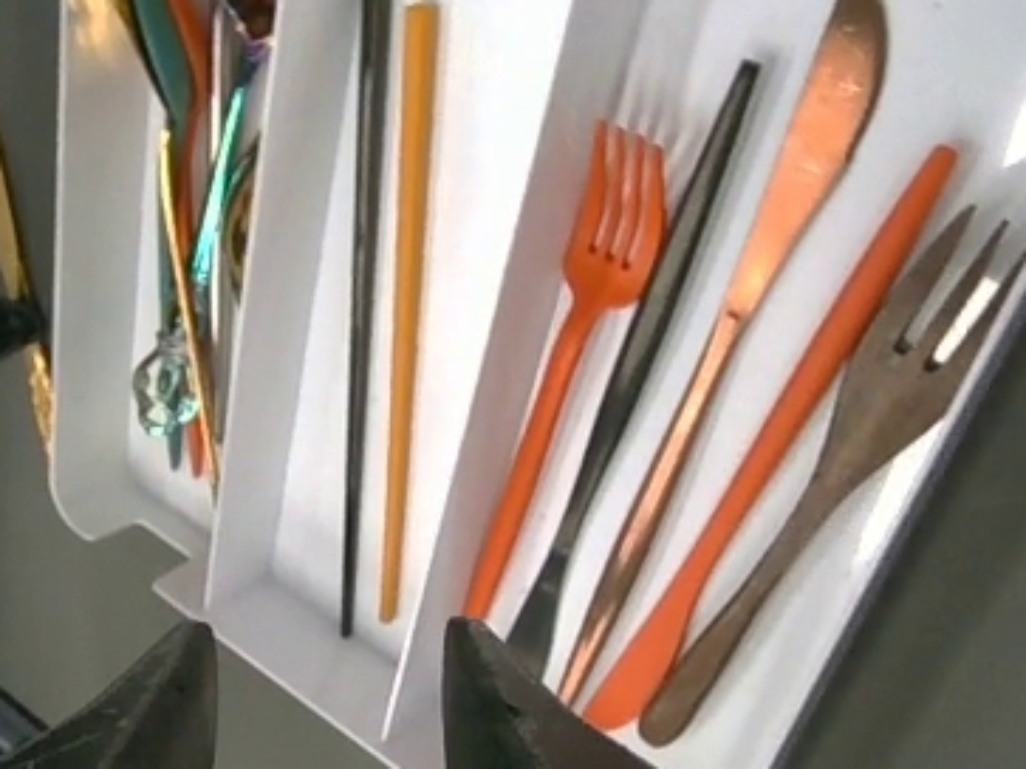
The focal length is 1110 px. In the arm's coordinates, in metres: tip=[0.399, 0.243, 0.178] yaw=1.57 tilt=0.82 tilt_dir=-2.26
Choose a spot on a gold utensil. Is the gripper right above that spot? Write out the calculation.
Gold utensil: pixel (838, 100)
Spot straight below the gripper: (756, 385)
Offset right in the image ~ 0.010 m
Offset up in the image ~ 0.065 m
Image right, in the arm's axes = (cos(yaw), sin(yaw)) = (cos(1.57), sin(1.57)) = (0.001, 1.000)
Image up, in the arm's axes = (-sin(yaw), cos(yaw)) = (-1.000, 0.001)
Move = offset right * image right + offset up * image up = 0.010 * (0.001, 1.000) + 0.065 * (-1.000, 0.001) = (-0.065, 0.010) m
Target = tip + move = (0.399, 0.243) + (-0.065, 0.010) = (0.334, 0.253) m
Length of the move = sqrt((-0.065)**2 + 0.010**2) = 0.066 m
Lined up (within 0.02 m)? 0.066 >= 0.02, so no
